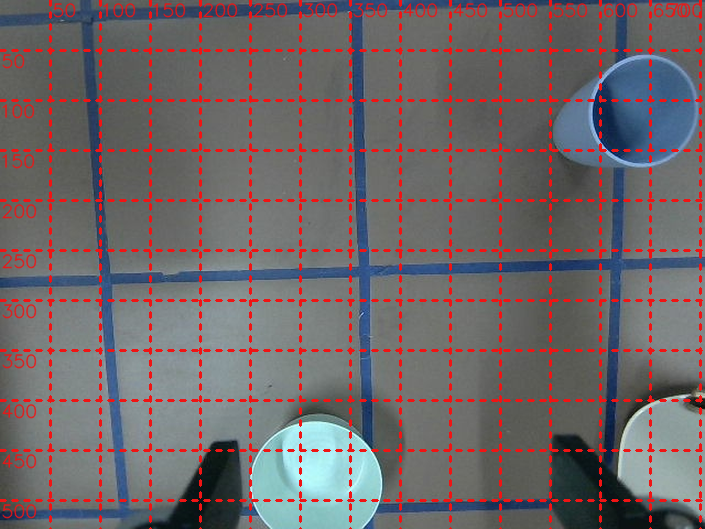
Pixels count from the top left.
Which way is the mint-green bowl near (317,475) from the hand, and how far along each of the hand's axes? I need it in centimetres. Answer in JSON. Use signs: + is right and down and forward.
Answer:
{"right_cm": -4.9, "down_cm": 18.8, "forward_cm": 32.7}
